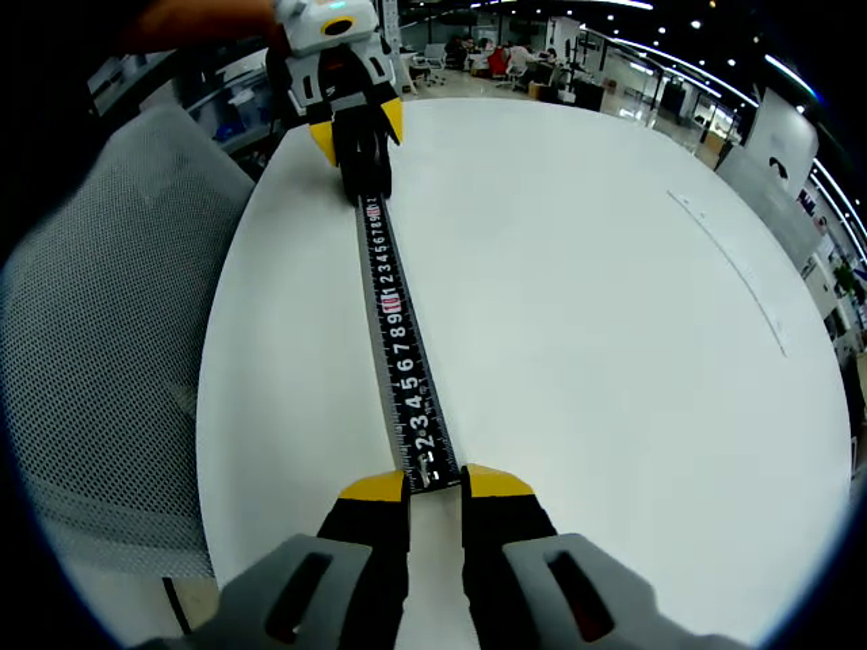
Question: Work out how far the black tape measure seen at (411, 405) is from the camera's viewpoint. Reply in plain English.
Answer: From where the picture was taken, the black tape measure seen at (411, 405) is about 0.129 m away.

Question: I'm wondering whether the black tape measure seen at (411, 405) is less wide than 0.01 m. (yes/no)
Answer: No

